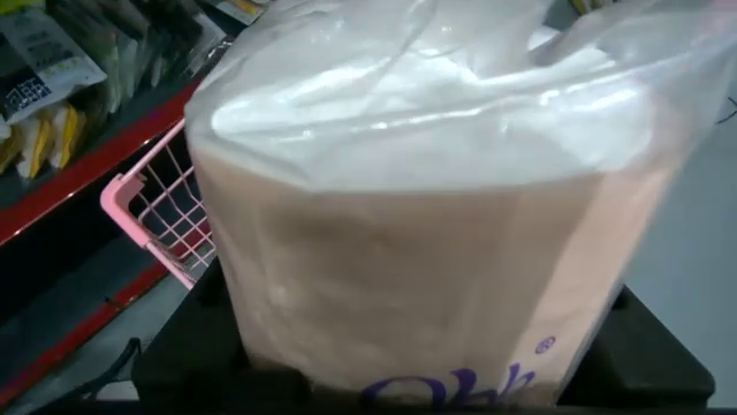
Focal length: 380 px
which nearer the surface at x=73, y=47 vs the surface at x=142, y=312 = the surface at x=73, y=47
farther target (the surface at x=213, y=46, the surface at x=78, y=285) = the surface at x=78, y=285
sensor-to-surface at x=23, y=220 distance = 624 millimetres
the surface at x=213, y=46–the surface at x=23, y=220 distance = 437 millimetres
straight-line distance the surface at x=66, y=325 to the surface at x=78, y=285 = 98 millimetres
